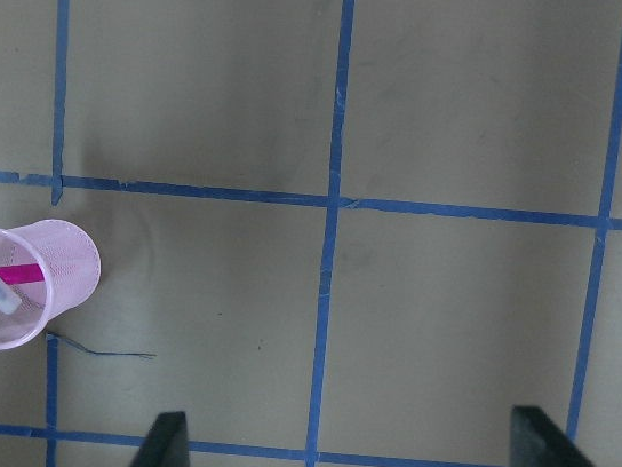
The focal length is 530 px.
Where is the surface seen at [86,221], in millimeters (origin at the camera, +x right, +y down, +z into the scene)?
(-202, -11, 477)

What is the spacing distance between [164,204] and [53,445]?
0.257 meters

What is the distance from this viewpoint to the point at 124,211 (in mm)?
475

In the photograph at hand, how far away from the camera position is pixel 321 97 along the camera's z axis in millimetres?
459

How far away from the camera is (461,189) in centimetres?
46.7

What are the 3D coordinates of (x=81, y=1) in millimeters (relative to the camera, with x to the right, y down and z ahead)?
(-197, -199, 453)

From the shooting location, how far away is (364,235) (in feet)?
1.554

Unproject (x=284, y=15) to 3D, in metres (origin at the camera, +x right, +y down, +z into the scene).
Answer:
(-0.023, -0.185, 0.451)

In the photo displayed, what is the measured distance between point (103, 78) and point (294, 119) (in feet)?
0.559

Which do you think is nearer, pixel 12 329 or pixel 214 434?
pixel 12 329

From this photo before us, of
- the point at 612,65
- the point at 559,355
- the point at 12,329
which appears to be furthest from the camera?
the point at 559,355

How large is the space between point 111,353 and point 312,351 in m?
0.186

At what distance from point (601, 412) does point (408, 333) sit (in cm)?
19.4

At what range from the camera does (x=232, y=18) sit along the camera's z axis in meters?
0.452

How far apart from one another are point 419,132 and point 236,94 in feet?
0.531

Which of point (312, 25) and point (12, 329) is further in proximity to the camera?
point (312, 25)

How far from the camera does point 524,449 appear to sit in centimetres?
13.6

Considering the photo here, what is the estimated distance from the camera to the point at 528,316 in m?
0.481

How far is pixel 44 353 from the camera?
1.620 feet

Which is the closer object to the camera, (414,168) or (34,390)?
(414,168)

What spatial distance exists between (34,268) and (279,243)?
0.662ft

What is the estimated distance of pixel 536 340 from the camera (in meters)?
0.484

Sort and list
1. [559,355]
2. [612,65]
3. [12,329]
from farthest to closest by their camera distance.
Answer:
[559,355] > [612,65] > [12,329]
